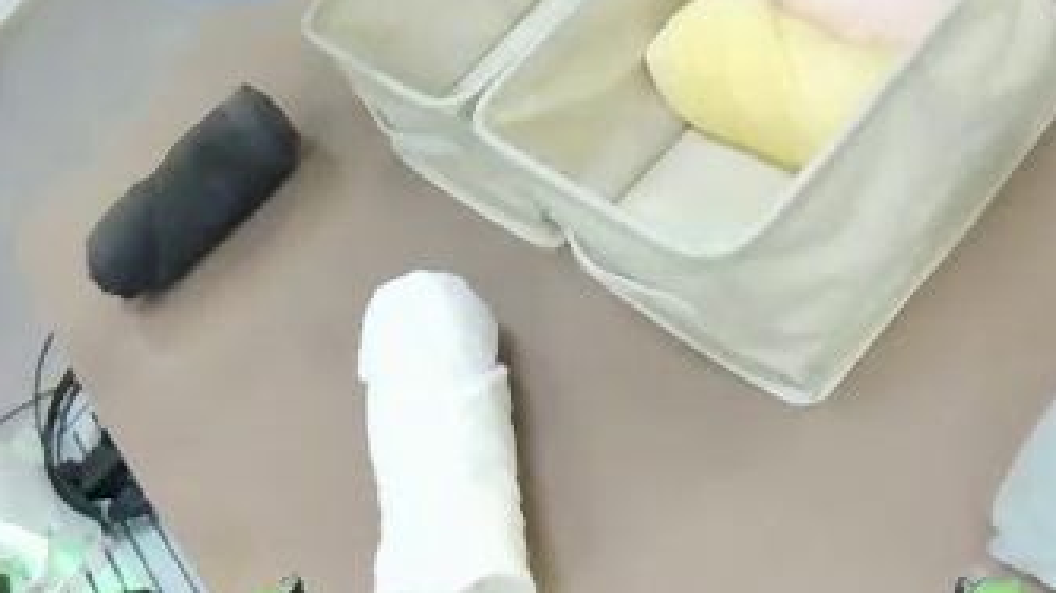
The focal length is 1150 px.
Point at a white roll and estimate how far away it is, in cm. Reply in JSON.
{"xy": [455, 575], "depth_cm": 56.1}
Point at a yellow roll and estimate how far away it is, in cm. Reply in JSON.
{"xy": [749, 74], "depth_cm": 67.2}
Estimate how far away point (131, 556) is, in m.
0.985
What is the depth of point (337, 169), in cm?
91.1
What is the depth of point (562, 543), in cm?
63.4
